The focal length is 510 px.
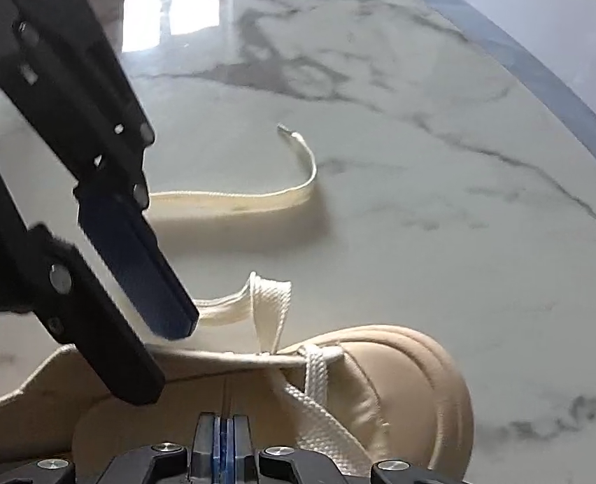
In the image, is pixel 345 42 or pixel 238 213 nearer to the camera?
pixel 238 213

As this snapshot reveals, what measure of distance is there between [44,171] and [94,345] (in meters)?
0.231

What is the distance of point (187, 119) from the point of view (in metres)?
0.369

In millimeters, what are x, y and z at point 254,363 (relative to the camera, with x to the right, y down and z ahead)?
(-13, 36, 154)

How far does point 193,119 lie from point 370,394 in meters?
0.252

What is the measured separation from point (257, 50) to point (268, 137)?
4.92 inches

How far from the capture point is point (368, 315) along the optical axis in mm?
287

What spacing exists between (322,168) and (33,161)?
198 mm

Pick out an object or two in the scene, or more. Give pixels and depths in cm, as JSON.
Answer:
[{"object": "cream shoe", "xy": [405, 389], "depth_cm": 19.5}]

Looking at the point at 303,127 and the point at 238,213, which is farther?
the point at 303,127

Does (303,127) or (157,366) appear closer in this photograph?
(157,366)

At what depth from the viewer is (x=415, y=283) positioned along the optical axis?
0.307 m

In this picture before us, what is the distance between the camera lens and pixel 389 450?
18.1 cm

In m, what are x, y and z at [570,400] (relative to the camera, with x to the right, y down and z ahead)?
(0.167, 0.089, 0.274)

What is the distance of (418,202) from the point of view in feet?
1.153

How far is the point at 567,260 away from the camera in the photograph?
346 mm

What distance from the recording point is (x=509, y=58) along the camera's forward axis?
4.615ft

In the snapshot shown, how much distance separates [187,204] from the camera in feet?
1.040
